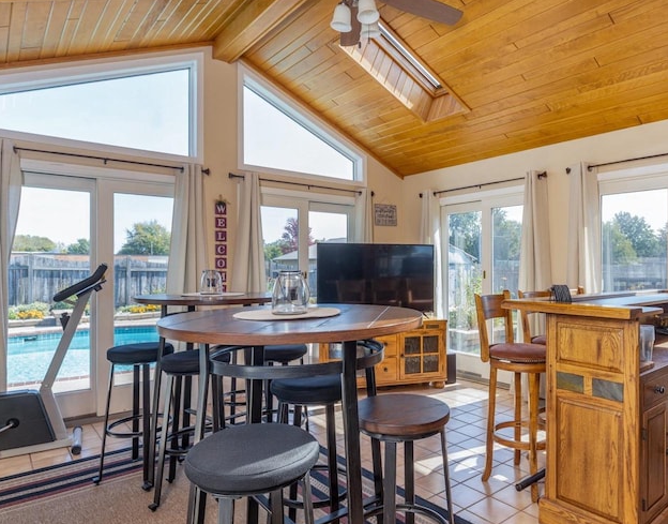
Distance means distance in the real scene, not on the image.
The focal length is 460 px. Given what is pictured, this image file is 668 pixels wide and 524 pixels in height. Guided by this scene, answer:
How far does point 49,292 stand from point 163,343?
5.57 ft

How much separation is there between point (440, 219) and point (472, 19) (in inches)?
97.7

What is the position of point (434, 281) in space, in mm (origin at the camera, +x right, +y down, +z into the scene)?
(1097, 212, 5080)

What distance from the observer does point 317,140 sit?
16.6 feet

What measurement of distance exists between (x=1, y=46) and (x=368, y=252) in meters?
3.29

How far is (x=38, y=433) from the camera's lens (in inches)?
123

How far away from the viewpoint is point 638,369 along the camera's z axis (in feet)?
6.29

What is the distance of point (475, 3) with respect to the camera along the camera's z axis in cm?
305

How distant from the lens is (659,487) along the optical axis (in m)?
2.10

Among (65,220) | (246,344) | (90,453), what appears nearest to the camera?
(246,344)

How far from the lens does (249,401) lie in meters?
1.78

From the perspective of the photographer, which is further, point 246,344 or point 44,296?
point 44,296

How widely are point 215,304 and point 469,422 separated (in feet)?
7.48

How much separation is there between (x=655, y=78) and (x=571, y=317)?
214cm

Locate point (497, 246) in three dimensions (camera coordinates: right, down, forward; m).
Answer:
(1.70, -0.15, 4.82)

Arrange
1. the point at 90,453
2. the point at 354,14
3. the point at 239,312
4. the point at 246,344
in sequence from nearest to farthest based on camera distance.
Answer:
the point at 246,344 → the point at 239,312 → the point at 354,14 → the point at 90,453

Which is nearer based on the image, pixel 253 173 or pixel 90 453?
pixel 90 453

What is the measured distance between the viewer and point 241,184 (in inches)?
173

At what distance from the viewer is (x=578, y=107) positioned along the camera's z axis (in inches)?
144

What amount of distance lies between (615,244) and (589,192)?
1.68ft

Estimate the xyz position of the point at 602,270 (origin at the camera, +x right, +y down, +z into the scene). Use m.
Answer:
(2.31, 0.07, 3.99)

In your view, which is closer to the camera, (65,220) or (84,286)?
(84,286)

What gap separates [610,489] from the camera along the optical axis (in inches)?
78.8
